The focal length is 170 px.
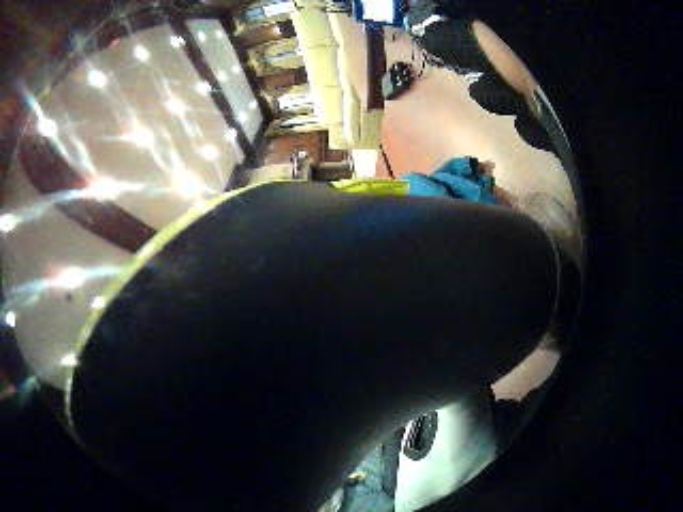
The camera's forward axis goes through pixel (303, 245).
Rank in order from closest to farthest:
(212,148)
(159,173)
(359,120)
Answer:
(359,120) → (159,173) → (212,148)

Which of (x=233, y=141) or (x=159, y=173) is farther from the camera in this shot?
(x=233, y=141)

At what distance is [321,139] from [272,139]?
2.001 meters

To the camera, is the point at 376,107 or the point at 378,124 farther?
the point at 378,124

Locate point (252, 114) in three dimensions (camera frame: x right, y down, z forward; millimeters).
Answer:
(-1839, -4841, 4920)

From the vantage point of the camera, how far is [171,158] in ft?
9.444

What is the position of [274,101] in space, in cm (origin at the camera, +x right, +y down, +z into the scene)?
(-111.7, -563.3, 508.6)

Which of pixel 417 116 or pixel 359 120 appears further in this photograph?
pixel 359 120

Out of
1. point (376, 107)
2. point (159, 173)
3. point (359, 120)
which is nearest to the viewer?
point (376, 107)

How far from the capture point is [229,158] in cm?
455.4

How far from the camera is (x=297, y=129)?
5161 millimetres

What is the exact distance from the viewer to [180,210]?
3.346 metres

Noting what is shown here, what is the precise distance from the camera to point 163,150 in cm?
261.6

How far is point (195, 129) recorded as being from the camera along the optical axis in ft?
10.526

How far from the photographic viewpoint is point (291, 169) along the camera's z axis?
462.8 cm

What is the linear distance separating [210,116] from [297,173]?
3108mm

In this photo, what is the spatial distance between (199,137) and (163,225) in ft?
8.110

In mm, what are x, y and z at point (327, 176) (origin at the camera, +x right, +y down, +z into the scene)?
(644, -1801, 4092)

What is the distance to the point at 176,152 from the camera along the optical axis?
9.632 ft

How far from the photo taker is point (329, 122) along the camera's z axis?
182.6cm

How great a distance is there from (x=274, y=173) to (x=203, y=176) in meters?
2.060

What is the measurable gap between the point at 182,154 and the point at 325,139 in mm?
4220

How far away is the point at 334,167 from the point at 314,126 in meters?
2.261
